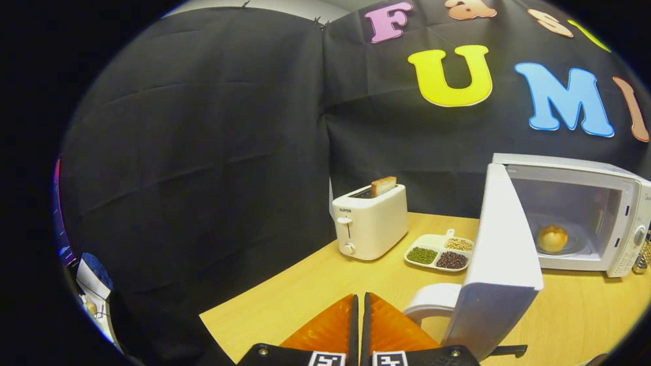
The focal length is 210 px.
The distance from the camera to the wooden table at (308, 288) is 385 millimetres.
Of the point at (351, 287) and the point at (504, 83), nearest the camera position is the point at (351, 287).
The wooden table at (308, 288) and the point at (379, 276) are 150 millimetres apart.
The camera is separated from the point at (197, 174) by 612 millimetres.
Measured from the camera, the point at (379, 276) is 387 millimetres away.
